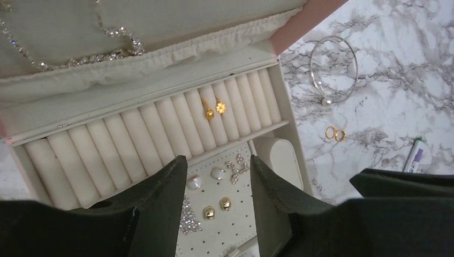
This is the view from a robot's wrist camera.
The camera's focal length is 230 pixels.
If the camera pans steadily, which direction, right or left, keeps the open pink box at column 300, row 24 in view the longest?
Answer:
Right
Suppose a toy car drives from the open pink box at column 300, row 24 straight to the photo's right side. Does it have to cross the middle of the photo?
Answer:
No
